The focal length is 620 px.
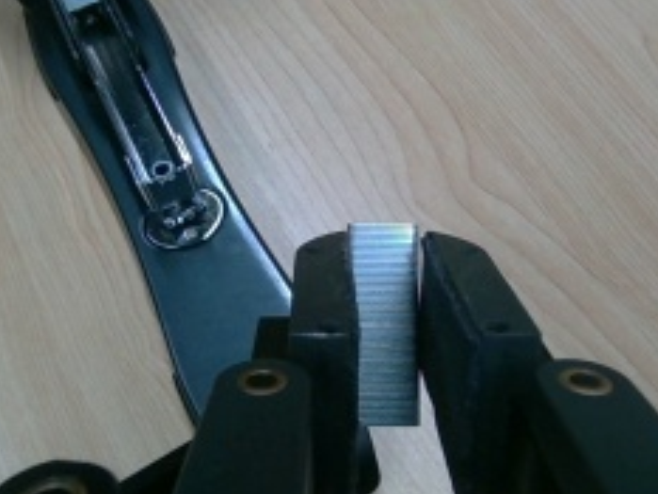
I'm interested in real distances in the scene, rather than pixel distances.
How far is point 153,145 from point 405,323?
151 mm

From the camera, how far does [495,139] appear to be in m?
0.247

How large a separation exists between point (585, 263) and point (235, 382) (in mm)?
188

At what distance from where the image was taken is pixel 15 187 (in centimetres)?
23.7

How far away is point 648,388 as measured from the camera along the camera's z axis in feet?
0.680

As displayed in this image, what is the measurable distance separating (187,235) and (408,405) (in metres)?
0.134

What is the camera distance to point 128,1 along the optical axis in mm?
245

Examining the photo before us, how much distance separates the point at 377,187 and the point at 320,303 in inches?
6.30

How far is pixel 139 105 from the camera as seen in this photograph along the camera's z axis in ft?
0.734

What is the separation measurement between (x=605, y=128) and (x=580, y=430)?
0.219 m

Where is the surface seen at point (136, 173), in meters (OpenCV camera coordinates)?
(-0.068, -0.026, 0.218)

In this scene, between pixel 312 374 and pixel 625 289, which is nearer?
pixel 312 374

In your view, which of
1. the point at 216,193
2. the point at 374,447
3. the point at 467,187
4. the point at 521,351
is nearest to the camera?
the point at 521,351

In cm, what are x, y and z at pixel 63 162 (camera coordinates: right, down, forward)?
(-10.5, -3.3, 24.2)

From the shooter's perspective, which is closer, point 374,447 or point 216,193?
point 374,447

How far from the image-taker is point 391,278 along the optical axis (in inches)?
3.99

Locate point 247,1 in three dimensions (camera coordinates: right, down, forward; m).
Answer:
(-0.037, -0.111, 0.277)

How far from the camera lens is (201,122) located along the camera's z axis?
0.250m

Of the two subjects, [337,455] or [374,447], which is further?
[374,447]

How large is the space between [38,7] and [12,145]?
0.189 feet

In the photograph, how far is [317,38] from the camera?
0.881 ft

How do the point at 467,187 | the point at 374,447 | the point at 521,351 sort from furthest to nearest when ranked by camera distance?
the point at 467,187 → the point at 374,447 → the point at 521,351

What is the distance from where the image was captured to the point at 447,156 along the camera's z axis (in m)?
0.244
